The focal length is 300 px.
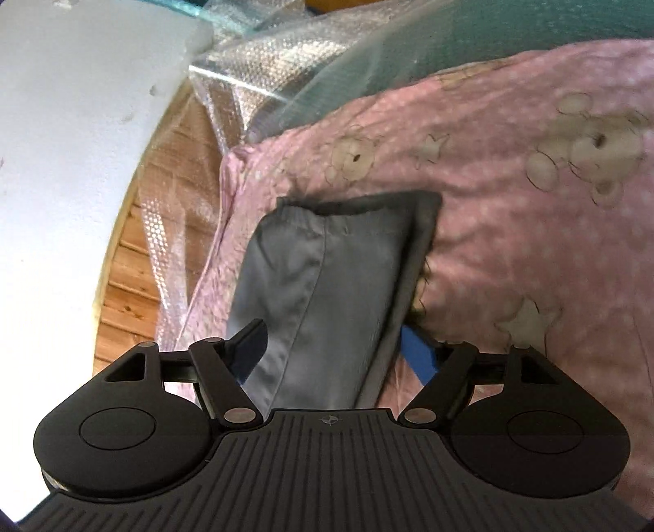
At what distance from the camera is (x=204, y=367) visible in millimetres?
82

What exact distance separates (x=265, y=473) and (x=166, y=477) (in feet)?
0.062

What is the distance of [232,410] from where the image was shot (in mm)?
63

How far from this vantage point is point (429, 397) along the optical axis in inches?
2.67

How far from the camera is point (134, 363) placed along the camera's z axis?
0.264 ft

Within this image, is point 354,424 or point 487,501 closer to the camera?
point 487,501

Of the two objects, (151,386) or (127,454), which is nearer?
(127,454)

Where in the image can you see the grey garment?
(327,266)

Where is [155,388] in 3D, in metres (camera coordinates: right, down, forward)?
(-0.046, 0.028, 0.065)

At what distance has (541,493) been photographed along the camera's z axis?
0.034 m

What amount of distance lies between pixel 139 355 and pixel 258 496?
2.66 inches

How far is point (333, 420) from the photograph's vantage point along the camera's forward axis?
0.198ft

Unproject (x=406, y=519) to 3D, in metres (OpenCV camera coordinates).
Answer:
(0.011, 0.037, 0.035)

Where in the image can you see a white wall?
(74,123)

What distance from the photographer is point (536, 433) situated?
0.160 feet

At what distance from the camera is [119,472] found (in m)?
0.038

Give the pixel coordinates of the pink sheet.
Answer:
(511, 246)

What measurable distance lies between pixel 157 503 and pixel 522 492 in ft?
0.206

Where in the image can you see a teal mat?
(491,41)
